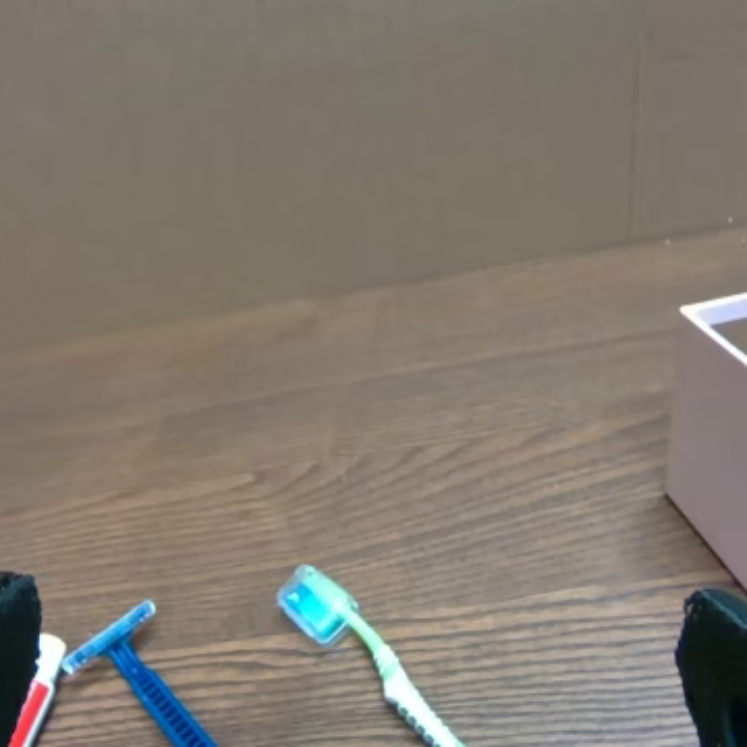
To come in line with the gripper, the blue razor seen at column 113, row 642 has to travel across the image to the right.
In the camera's frame, moving the toothbrush seen at column 320, row 604 to where the blue razor seen at column 113, row 642 is takes 92 mm left, 17 mm down and 1 mm forward.
